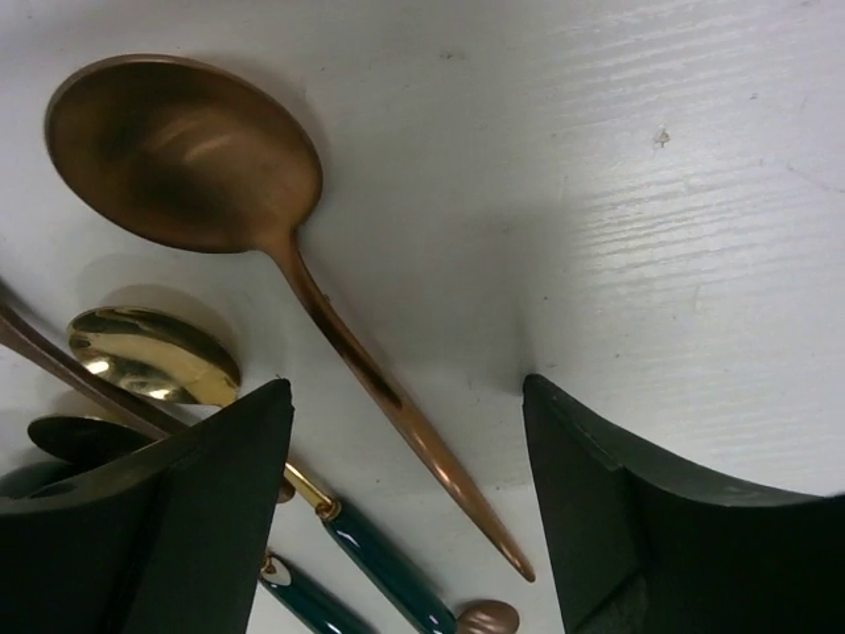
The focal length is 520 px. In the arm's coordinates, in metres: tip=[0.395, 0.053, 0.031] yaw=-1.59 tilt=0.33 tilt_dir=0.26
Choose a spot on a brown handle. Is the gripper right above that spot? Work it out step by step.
Brown handle: pixel (394, 402)
Spot straight below the gripper: (408, 381)
Offset right in the picture ≈ -0.004 m
Offset up in the picture ≈ -0.005 m
Picture right, in the arm's axes = (cos(yaw), sin(yaw)) = (cos(-1.59), sin(-1.59)) = (-0.019, -1.000)
Picture up, in the arm's axes = (-sin(yaw), cos(yaw)) = (1.000, -0.019)
Move = offset right · picture right + offset up · picture up = -0.004 · (-0.019, -1.000) + (-0.005) · (1.000, -0.019) = (-0.005, 0.004) m
New position = tip + move = (0.395, 0.053) + (-0.005, 0.004) = (0.390, 0.057) m
Length of the move = √((-0.005)² + 0.004²) = 0.006 m
Lined up (within 0.02 m)? 0.006 < 0.02, so yes
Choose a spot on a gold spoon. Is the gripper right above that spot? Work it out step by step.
Gold spoon: pixel (177, 151)
Spot straight below the gripper: (408, 381)
Offset right in the picture ≈ -0.044 m
Offset up in the picture ≈ 0.069 m
Picture right, in the arm's axes = (cos(yaw), sin(yaw)) = (cos(-1.59), sin(-1.59)) = (-0.019, -1.000)
Picture up, in the arm's axes = (-sin(yaw), cos(yaw)) = (1.000, -0.019)
Move = offset right · picture right + offset up · picture up = -0.044 · (-0.019, -1.000) + 0.069 · (1.000, -0.019) = (0.070, 0.043) m
New position = tip + move = (0.395, 0.053) + (0.070, 0.043) = (0.465, 0.096) m
Length of the move = √(0.070² + 0.043²) = 0.082 m
Lined up (within 0.02 m)? 0.082 ≥ 0.02, so no
